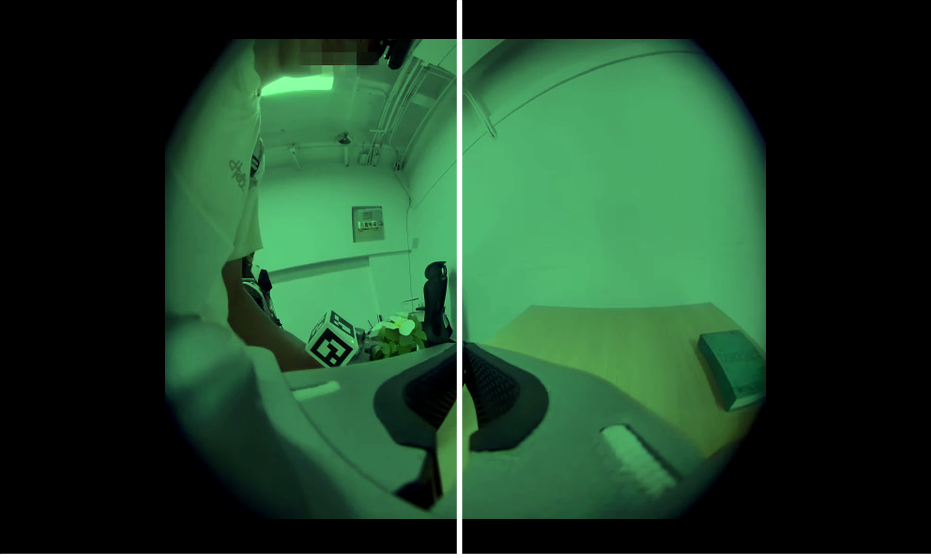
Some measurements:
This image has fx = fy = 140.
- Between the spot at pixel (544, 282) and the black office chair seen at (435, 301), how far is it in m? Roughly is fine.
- About 0.9 meters, straight-line.
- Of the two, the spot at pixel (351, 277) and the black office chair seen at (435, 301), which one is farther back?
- The spot at pixel (351, 277) is farther.
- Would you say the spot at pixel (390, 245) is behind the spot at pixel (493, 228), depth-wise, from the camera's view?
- yep
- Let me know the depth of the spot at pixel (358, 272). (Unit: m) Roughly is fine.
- The depth is 1.7 meters.
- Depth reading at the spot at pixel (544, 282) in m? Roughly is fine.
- The depth is 0.8 meters.
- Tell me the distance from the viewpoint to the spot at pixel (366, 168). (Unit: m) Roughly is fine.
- 1.6 meters from the camera.
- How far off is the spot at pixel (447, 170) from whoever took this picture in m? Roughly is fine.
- It's roughly 1.2 meters from the lens.
